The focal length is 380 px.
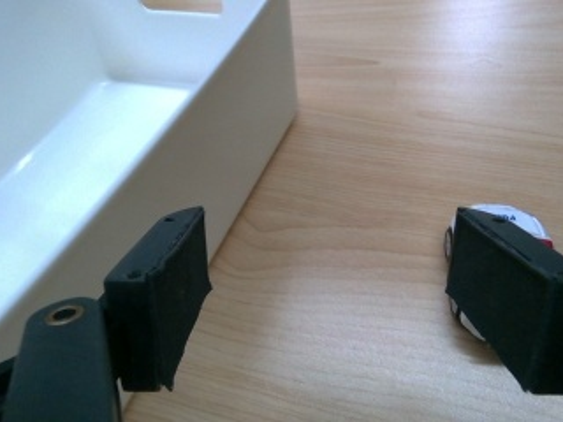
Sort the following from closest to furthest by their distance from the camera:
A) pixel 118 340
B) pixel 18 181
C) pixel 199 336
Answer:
pixel 118 340 → pixel 199 336 → pixel 18 181

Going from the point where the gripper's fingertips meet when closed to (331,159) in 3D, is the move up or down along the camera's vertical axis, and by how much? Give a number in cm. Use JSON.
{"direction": "up", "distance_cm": 3.8}

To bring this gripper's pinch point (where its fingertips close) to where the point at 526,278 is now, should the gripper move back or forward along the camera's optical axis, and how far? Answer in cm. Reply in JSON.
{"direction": "back", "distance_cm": 4.2}

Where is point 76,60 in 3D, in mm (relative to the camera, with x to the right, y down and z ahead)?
(-161, -119, 306)

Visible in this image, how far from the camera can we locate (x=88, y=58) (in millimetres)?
315

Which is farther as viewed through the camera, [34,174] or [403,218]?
[34,174]

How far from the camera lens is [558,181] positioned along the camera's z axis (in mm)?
197

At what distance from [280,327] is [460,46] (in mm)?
243

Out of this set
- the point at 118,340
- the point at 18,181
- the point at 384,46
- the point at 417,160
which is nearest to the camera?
the point at 118,340

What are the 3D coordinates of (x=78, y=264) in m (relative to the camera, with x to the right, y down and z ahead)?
(-0.061, 0.016, 0.116)

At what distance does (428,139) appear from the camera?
23.0cm

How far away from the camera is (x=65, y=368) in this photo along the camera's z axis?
0.176 ft

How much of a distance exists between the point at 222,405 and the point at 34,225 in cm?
16.9

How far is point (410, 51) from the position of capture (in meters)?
0.285

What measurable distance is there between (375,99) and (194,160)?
0.153 metres

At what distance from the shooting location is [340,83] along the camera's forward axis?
277 millimetres

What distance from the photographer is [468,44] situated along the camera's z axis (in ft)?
0.911

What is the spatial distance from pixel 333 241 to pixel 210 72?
0.102 meters

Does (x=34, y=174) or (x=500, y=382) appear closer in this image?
(x=500, y=382)

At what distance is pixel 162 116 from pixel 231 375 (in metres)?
0.198

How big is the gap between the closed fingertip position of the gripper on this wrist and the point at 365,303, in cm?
8.0

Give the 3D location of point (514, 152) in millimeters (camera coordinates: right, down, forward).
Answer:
(134, -34, 213)

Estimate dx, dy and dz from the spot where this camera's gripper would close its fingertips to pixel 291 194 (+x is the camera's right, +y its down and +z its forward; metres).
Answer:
(-0.007, -0.016, 0.112)

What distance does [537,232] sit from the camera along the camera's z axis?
160 millimetres

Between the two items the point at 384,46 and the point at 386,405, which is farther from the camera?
the point at 384,46

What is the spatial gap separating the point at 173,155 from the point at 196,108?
0.021 m

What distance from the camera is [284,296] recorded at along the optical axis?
187 mm
